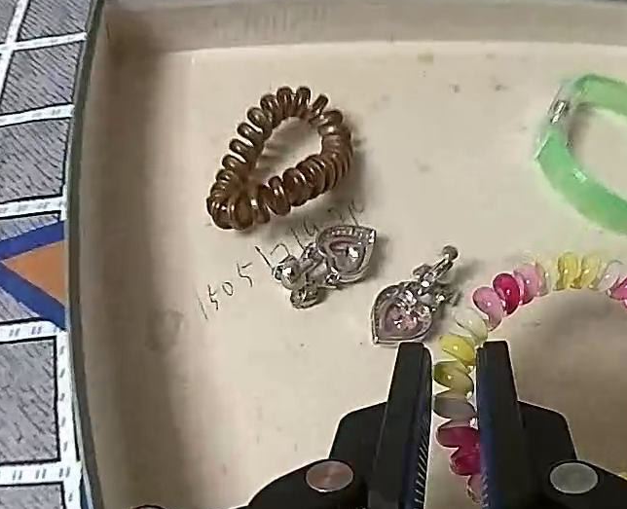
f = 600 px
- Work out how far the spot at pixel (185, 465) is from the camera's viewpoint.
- 15.3 centimetres
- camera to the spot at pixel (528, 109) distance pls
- 23.0 centimetres
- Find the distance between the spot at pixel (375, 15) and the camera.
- 22.8 centimetres
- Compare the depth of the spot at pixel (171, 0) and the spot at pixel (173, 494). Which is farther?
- the spot at pixel (171, 0)
